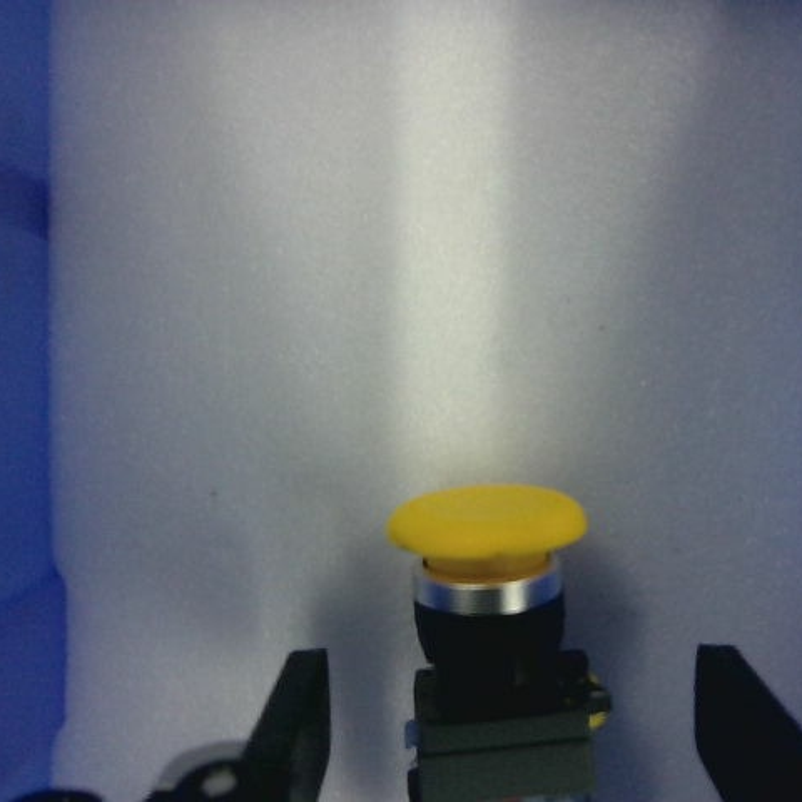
What is the yellow button's position relative to the fingertips, in the tool frame? Answer in m. Return JSON. Use signs: + is right and up and forward. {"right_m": -0.005, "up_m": 0.034, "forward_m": -0.011}
